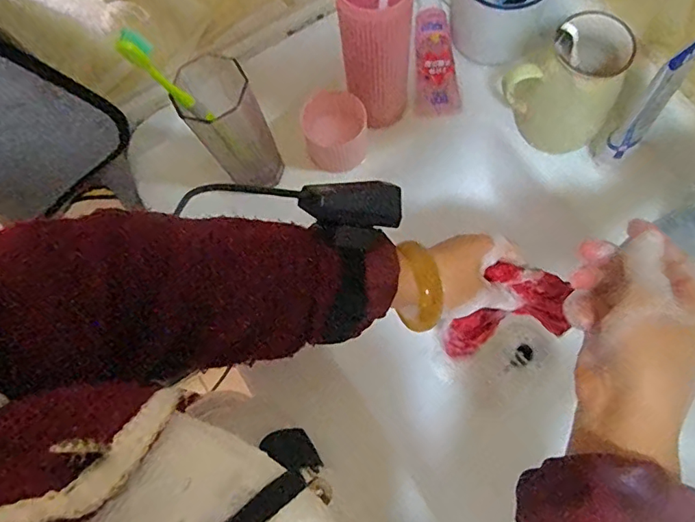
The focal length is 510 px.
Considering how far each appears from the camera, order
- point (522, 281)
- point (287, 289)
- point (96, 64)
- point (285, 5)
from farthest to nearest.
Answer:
point (285, 5)
point (96, 64)
point (522, 281)
point (287, 289)

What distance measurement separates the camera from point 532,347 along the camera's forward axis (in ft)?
1.90

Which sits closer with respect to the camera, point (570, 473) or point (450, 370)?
point (570, 473)

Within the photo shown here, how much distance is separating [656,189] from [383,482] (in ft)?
1.24

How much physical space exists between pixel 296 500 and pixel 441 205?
0.40 metres

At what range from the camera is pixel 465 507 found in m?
0.47

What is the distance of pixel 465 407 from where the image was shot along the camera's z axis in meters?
0.54

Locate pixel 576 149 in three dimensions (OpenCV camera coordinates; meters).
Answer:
(0.232, -0.112, 0.503)

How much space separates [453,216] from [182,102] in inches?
12.22

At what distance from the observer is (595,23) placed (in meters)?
0.42

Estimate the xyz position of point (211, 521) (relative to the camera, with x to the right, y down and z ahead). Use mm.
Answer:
(-54, 104, 203)

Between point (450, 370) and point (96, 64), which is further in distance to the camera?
point (450, 370)

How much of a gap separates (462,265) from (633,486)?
19.5 centimetres

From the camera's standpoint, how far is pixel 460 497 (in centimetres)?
47.3

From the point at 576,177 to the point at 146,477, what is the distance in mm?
482

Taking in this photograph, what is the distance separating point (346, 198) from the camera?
0.36 metres

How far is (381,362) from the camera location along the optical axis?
53.7cm

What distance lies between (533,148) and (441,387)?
275 millimetres

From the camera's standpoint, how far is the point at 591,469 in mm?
247

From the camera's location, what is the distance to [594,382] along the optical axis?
0.891ft

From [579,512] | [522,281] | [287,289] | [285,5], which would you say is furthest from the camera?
[285,5]

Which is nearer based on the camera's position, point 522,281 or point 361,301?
point 361,301

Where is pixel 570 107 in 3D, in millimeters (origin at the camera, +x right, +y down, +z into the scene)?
(199, -136, 443)
